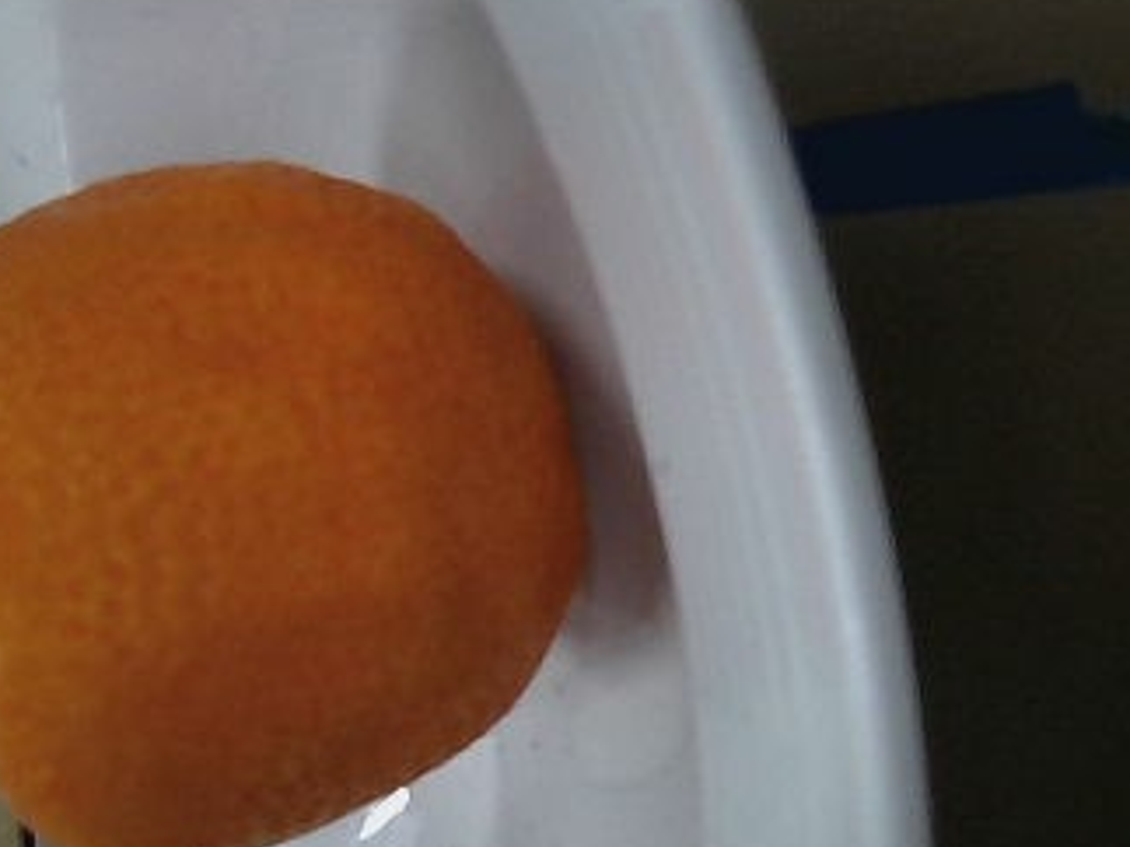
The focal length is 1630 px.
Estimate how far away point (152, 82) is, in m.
0.215
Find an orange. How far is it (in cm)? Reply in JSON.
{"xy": [218, 519], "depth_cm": 15.2}
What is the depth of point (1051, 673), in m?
0.157
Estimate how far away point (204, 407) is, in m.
0.153
